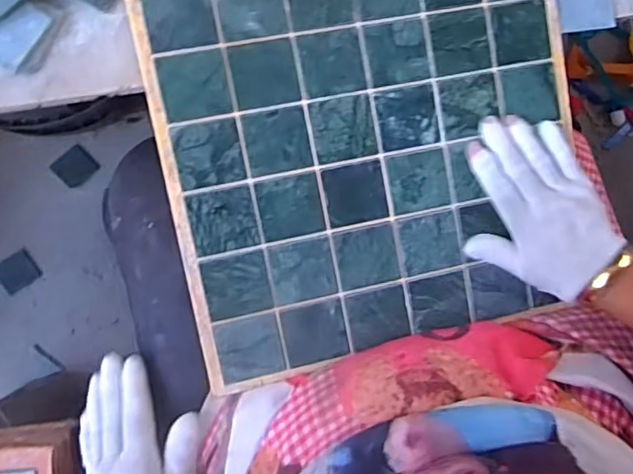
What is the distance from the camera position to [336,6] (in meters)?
0.42

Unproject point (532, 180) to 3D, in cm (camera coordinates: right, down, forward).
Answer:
(17.4, -4.5, 43.9)

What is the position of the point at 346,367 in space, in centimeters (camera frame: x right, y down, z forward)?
(2.7, 9.7, 46.1)

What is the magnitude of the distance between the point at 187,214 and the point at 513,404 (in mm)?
275

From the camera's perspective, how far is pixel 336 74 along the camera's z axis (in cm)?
43.9

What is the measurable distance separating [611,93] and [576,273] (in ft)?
2.05

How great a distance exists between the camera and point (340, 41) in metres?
0.43

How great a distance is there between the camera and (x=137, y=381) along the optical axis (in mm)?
502

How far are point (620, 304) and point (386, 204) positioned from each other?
19.9 centimetres

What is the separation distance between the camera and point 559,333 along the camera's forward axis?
0.47 m

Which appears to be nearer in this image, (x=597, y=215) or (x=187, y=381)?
(x=597, y=215)

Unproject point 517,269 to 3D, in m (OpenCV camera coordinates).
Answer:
(0.165, 0.025, 0.456)

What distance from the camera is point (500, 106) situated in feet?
1.46

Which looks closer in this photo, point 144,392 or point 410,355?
point 410,355

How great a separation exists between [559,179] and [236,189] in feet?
0.85

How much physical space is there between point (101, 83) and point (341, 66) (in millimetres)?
186

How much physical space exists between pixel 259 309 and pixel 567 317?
0.26 meters

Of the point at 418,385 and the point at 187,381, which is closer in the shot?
the point at 418,385

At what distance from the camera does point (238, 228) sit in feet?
1.53

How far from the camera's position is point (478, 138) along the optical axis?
1.461 feet

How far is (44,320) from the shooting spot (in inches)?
38.74
